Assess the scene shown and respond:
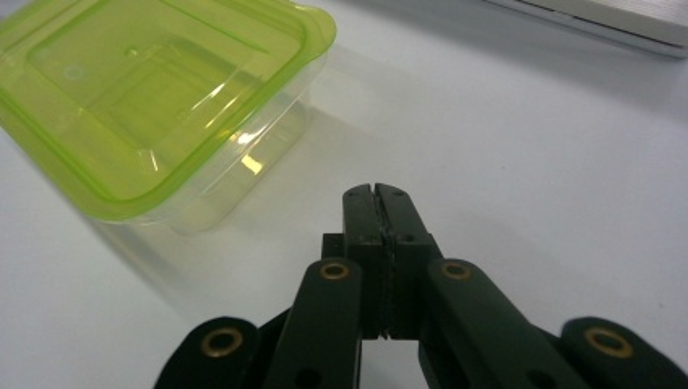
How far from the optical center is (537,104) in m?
0.169

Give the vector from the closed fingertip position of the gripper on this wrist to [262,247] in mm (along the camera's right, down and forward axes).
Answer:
(-45, 17, 43)

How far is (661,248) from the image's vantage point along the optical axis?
0.435 feet

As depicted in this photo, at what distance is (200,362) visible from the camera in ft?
0.166

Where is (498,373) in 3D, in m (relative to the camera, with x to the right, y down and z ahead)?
(0.020, 0.024, 0.046)

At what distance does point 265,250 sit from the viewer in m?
0.155

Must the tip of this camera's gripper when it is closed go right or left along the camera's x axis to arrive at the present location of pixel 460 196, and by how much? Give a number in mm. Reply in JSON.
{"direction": "right", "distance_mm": 42}

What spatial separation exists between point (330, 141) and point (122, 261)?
0.370 feet

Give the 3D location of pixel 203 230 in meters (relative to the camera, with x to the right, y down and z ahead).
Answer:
(-0.065, 0.017, 0.163)

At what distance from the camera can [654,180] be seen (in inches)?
5.68

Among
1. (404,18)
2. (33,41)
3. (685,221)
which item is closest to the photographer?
(685,221)

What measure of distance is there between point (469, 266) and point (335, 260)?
2.8cm

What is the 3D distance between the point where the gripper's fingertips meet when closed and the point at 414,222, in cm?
2.7

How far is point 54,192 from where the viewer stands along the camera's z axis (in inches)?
7.31

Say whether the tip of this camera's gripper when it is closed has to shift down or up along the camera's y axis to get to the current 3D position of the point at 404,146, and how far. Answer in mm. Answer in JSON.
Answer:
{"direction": "up", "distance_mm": 29}

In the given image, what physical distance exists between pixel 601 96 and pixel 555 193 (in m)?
0.059

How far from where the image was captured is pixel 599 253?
0.135 metres

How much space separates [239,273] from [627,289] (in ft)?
0.494

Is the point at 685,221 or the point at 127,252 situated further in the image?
the point at 127,252

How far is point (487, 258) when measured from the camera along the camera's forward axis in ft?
0.459

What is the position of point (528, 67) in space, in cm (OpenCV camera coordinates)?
(9.4, -6.5, 17.9)

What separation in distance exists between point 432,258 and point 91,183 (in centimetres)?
12.2

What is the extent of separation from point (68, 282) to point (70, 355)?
3.3cm

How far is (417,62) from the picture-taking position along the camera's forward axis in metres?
0.191

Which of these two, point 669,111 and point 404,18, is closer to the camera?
point 669,111

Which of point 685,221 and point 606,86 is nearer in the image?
point 685,221

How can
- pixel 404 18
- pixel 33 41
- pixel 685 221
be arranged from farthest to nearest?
1. pixel 404 18
2. pixel 33 41
3. pixel 685 221
